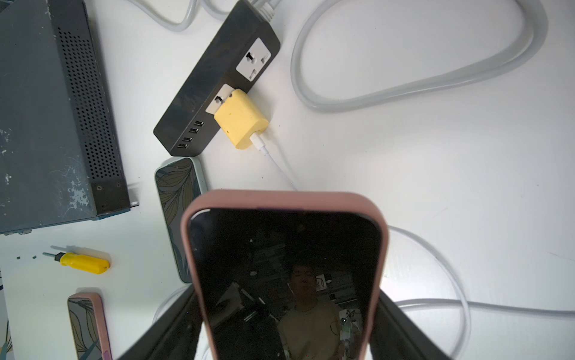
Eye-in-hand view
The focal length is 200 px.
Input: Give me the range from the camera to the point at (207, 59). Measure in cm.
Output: 19.0 centimeters
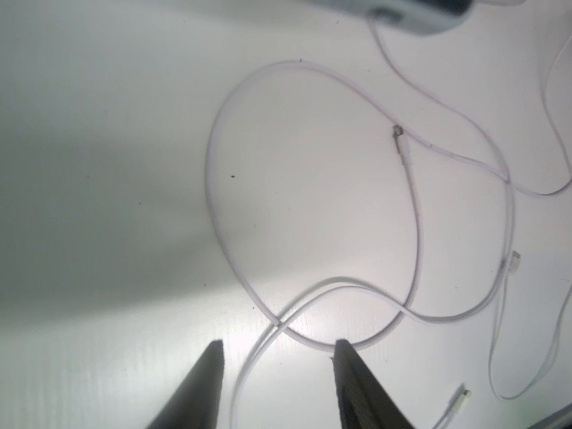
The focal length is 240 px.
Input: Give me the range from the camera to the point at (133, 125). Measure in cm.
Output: 14.4 centimeters
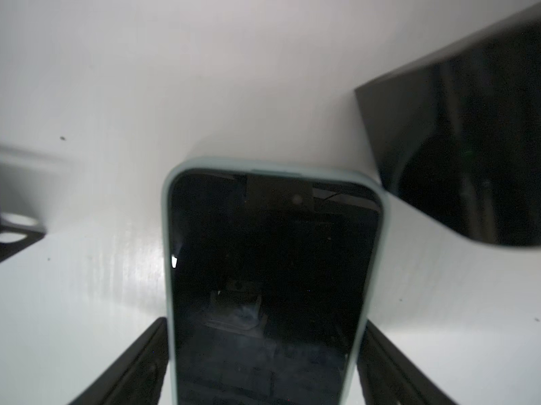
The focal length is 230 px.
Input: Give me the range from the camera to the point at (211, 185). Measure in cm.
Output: 7.1 centimeters
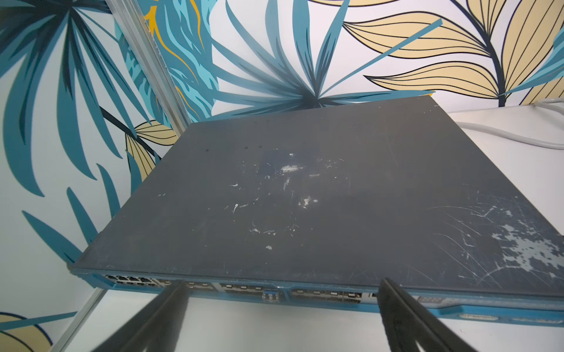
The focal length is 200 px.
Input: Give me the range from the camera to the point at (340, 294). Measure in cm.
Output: 16.3 centimeters
